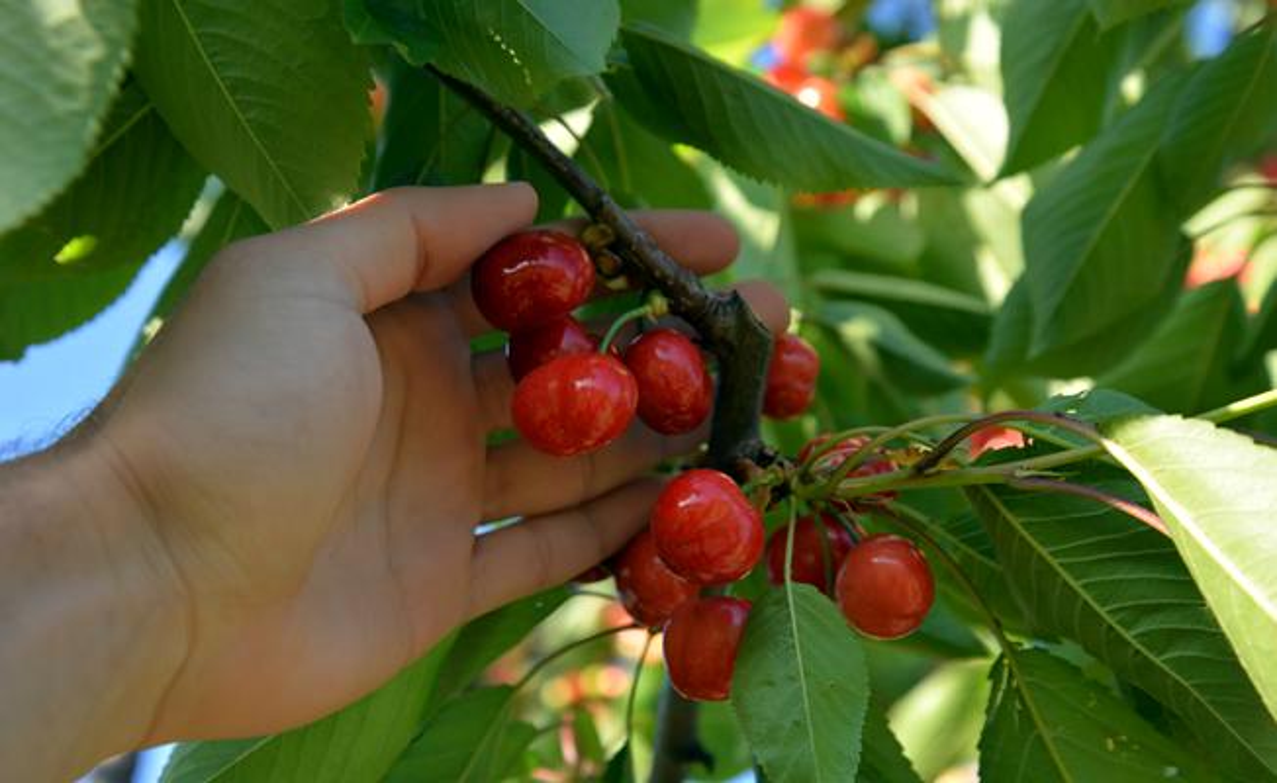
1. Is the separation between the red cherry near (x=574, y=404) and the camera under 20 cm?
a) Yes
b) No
b
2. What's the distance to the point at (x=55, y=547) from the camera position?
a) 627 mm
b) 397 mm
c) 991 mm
b
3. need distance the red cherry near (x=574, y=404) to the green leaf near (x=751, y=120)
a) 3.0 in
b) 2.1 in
a
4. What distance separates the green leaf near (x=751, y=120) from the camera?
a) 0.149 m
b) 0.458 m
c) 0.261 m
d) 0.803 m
b
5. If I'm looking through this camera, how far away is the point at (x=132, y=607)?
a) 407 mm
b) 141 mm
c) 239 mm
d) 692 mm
a
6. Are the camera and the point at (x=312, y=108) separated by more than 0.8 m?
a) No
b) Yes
a
